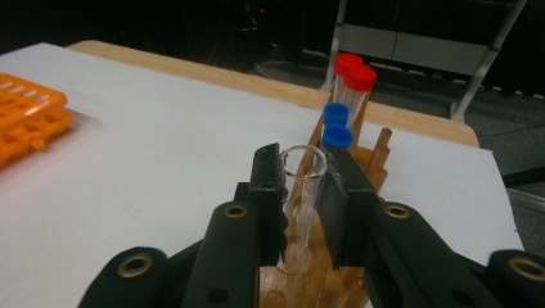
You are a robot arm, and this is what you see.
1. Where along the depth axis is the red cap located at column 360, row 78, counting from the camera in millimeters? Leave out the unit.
191
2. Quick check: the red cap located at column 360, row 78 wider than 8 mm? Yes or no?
Yes.
